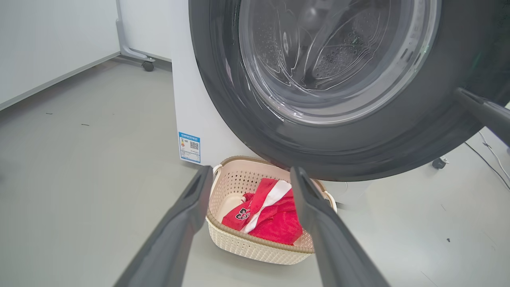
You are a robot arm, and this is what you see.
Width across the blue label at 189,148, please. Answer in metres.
About 0.064 m
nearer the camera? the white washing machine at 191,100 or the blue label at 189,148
The white washing machine
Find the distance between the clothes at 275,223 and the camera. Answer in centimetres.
About 42.3 cm
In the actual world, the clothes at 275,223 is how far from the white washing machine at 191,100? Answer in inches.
About 13.9 in
